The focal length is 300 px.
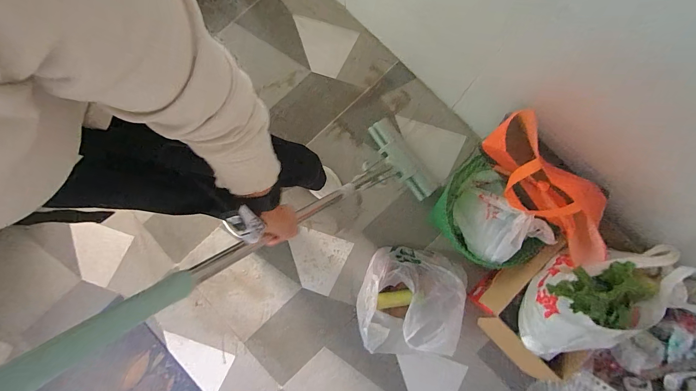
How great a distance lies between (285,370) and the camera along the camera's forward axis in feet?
3.78

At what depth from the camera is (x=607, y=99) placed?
0.94 meters

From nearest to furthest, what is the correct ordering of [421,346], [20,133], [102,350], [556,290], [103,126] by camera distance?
[20,133]
[103,126]
[556,290]
[421,346]
[102,350]

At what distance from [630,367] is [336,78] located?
144.6cm

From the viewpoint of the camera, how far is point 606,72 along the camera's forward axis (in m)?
0.88

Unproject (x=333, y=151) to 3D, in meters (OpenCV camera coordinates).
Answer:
(-0.059, -0.178, 1.230)

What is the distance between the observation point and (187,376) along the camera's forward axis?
1166 mm

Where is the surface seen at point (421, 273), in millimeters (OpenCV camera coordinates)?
(249, 265, 1039)

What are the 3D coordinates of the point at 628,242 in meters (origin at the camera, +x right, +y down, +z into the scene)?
(0.947, 0.158, 1.028)

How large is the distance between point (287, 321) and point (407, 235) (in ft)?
1.85

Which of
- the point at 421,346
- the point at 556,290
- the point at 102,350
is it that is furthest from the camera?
the point at 102,350

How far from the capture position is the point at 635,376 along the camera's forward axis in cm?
95.3

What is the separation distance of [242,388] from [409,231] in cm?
87.3

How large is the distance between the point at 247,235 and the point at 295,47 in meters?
1.13

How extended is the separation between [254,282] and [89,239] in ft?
2.21

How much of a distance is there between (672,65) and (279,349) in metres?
1.46

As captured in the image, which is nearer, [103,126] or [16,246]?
[103,126]

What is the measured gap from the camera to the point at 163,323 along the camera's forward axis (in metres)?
1.17

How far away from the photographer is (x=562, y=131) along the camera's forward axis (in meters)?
1.10

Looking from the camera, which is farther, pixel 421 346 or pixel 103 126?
pixel 421 346

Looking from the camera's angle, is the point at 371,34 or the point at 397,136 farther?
the point at 371,34

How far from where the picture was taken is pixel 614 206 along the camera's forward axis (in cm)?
104.5

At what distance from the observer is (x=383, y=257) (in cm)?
105.9
